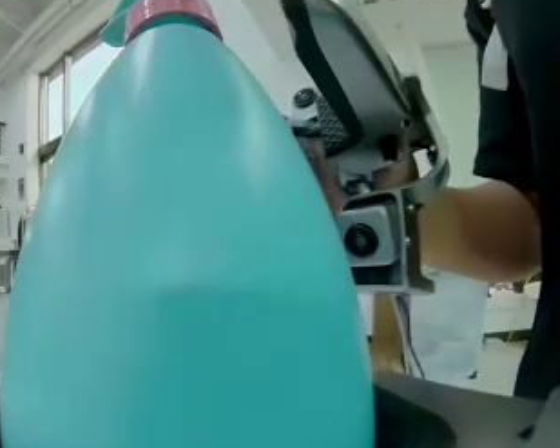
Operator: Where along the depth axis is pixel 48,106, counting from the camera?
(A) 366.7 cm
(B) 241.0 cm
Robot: A
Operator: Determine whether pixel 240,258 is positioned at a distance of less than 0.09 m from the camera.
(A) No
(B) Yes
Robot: B
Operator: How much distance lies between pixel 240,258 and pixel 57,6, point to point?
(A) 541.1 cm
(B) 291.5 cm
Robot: A
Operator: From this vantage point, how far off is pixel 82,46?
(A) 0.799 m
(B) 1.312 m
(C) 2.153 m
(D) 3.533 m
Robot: D
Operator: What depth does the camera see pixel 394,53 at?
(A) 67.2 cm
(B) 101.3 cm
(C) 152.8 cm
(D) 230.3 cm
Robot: D
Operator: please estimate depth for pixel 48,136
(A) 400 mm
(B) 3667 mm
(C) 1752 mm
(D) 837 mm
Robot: B
